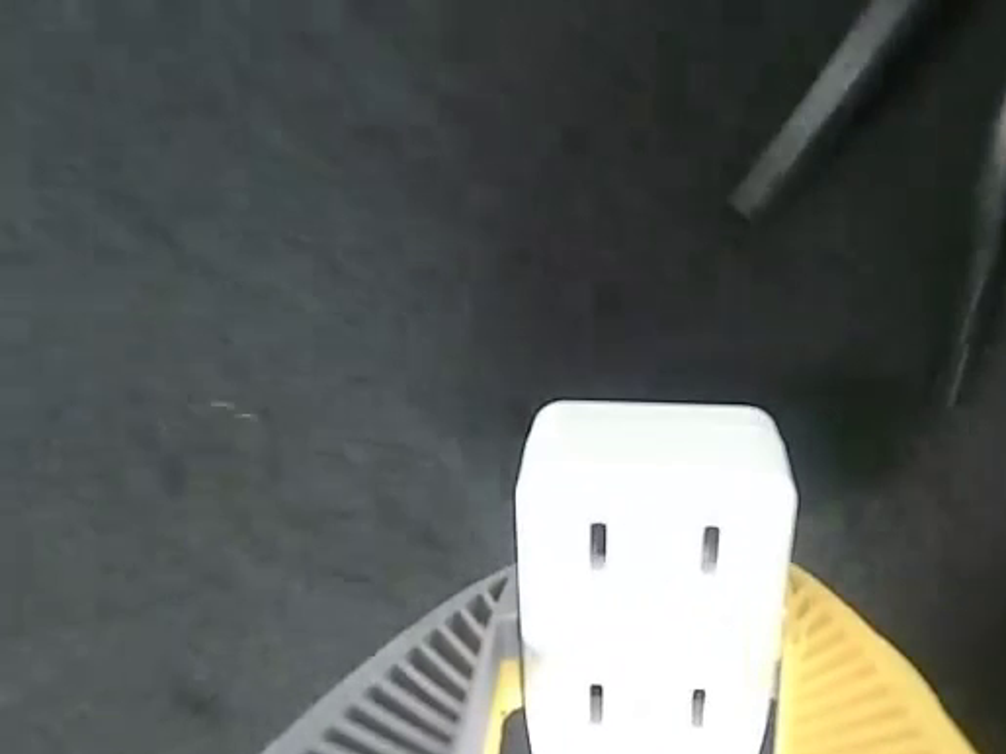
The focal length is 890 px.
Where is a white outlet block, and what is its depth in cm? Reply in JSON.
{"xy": [653, 506], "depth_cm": 10.6}
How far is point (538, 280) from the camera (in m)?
0.13
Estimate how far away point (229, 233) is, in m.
0.13
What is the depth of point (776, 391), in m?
0.14
